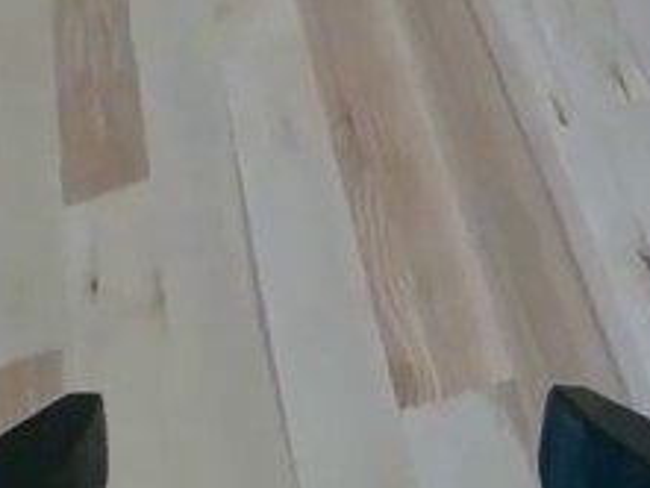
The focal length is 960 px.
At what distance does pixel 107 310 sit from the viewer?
41.8 cm

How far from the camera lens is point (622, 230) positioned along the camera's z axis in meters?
0.37

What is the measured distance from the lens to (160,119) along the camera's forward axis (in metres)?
0.46

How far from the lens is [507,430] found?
13.61 inches

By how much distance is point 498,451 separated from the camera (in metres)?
0.34

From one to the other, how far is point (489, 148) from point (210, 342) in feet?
0.46

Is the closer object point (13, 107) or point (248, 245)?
point (248, 245)

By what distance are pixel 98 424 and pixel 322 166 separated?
0.33 m

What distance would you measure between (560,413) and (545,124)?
0.31 metres

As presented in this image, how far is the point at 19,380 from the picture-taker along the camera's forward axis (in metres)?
0.41

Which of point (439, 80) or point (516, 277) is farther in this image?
point (439, 80)

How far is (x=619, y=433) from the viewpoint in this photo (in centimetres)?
9.4

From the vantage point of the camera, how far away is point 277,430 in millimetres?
369

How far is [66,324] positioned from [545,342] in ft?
0.68

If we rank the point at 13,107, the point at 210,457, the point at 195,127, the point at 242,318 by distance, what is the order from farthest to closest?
1. the point at 13,107
2. the point at 195,127
3. the point at 242,318
4. the point at 210,457

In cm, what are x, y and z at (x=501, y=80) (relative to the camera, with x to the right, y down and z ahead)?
(7.4, -6.9, 41.8)

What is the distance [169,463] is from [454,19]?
23.4 cm

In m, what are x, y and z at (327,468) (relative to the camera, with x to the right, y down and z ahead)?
(0.000, 0.085, 0.356)

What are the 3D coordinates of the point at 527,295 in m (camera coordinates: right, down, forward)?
(0.076, 0.020, 0.368)

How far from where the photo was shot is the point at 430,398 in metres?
0.36

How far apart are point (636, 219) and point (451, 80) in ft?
0.34

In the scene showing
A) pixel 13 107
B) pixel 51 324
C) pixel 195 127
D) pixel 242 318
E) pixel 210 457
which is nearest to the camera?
pixel 210 457
